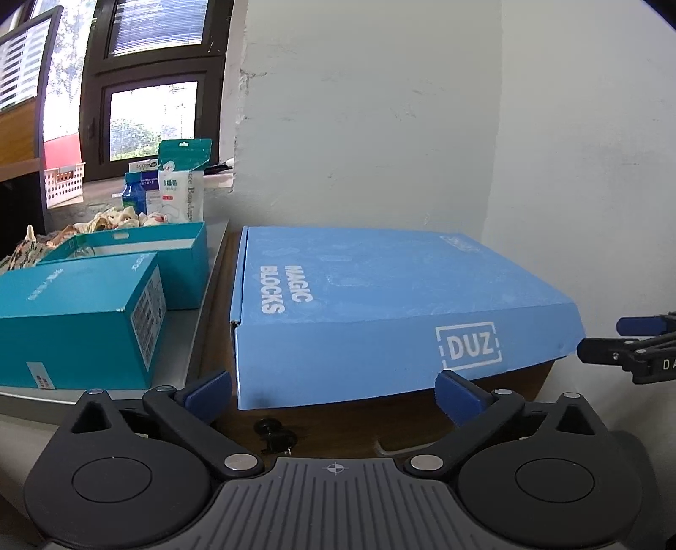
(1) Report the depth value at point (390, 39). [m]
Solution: 0.47
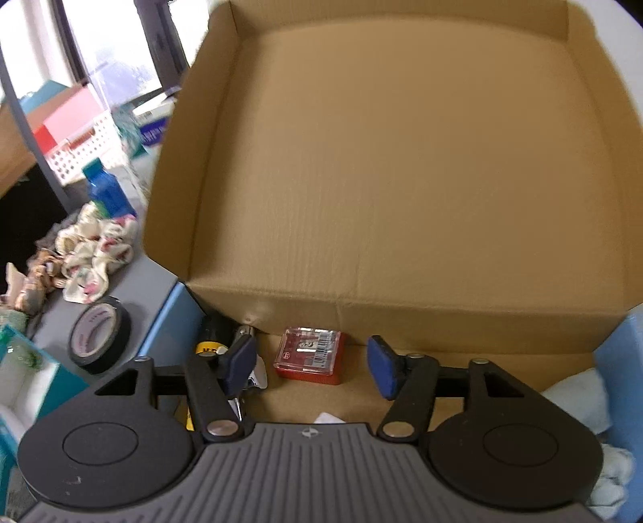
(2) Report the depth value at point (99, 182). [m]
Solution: 0.29
